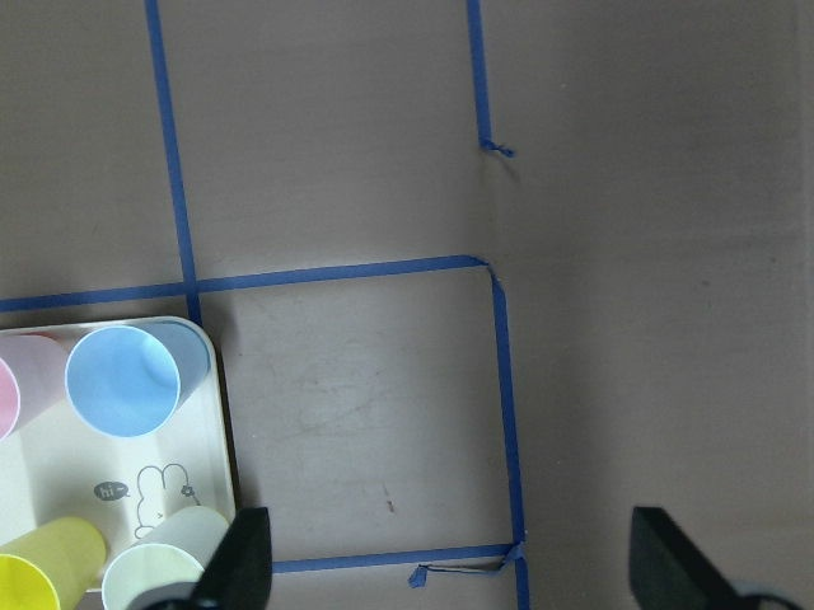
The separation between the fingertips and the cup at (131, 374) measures 37.2 cm.
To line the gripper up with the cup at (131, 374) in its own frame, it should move 23.0 cm left and 2.7 cm down.
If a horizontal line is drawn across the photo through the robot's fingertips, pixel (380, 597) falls below it.
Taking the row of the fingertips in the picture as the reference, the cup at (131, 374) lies above it.
